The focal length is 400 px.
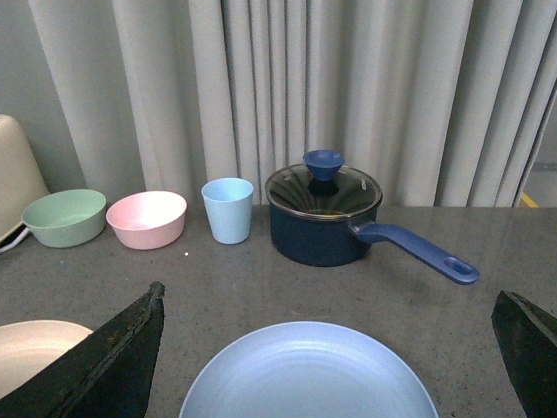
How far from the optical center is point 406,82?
0.641m

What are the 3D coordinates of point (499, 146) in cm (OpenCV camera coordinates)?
(36.4, -10.3, 64.1)

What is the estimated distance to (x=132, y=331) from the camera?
82 mm

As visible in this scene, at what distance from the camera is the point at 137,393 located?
86 mm

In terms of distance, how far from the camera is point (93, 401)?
7.1cm

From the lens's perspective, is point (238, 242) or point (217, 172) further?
point (217, 172)

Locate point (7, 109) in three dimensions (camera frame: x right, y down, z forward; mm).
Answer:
(-432, -159, 646)

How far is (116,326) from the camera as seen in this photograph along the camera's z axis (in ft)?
0.268

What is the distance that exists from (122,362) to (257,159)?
60.1 centimetres

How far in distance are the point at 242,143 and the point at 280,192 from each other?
13.0cm

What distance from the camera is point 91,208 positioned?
2.208ft

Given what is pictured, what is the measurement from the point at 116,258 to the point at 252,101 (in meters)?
0.308

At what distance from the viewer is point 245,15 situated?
548mm

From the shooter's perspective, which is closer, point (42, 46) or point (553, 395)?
point (553, 395)

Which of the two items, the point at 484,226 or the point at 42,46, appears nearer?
the point at 42,46

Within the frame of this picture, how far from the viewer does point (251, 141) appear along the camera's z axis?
64.9cm

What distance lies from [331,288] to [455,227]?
0.272m

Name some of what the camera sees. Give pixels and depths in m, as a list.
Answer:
- light blue plate [306,387]: 0.379 m
